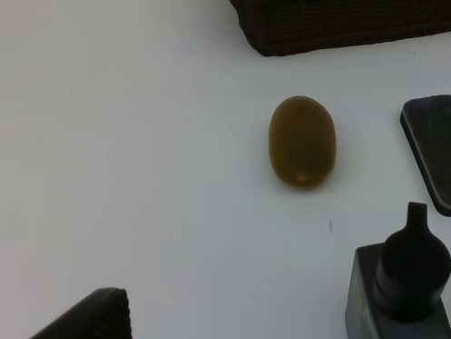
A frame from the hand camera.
**Question:** Which horizontal direction in the image must a gripper holding the pump bottle at (404,308) go to deliver it to the kiwi, left or right?
**Answer:** left

**Question:** Would light from a torch held at the kiwi have to travel right or left across the picture to reach the pump bottle at (404,308)?
**Answer:** right

